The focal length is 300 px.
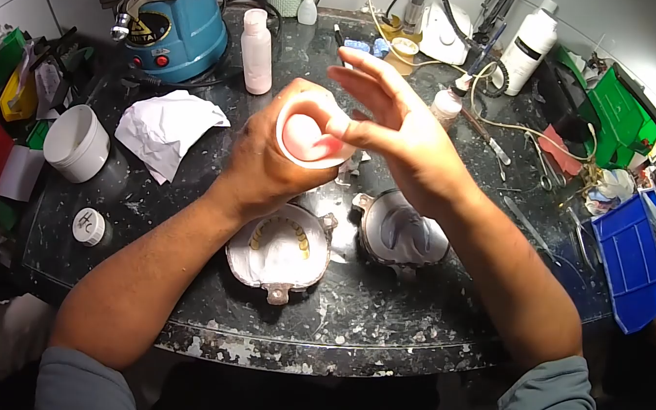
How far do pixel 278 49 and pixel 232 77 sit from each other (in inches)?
3.75

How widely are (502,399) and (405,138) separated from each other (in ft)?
1.072

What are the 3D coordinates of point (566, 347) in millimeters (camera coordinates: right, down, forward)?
(237, 147, 202)

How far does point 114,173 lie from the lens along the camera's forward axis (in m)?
0.319

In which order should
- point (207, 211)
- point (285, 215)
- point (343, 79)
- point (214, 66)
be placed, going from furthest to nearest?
point (214, 66) → point (285, 215) → point (343, 79) → point (207, 211)

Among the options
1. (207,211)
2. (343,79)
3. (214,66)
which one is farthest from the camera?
(214,66)

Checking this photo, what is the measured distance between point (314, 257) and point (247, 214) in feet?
0.257

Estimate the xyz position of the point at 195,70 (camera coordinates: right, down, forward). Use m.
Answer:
(-0.196, -0.194, 0.377)

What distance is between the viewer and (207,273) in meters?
0.291

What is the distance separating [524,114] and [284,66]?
451 millimetres

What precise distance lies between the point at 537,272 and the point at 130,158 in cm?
47.7

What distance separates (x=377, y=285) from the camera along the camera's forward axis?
308mm

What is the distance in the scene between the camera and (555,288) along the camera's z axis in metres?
0.215

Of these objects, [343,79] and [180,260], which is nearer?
[180,260]

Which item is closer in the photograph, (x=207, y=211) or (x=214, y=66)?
(x=207, y=211)

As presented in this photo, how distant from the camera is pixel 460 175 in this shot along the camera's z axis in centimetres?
21.7

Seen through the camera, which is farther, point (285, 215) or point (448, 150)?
point (285, 215)

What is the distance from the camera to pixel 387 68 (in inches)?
9.36

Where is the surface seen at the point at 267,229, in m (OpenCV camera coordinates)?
(-0.061, 0.025, 0.298)

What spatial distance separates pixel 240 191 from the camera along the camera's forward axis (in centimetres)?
23.6

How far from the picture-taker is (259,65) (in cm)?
34.7

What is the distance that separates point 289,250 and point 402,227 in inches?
4.88

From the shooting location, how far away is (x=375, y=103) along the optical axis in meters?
0.267
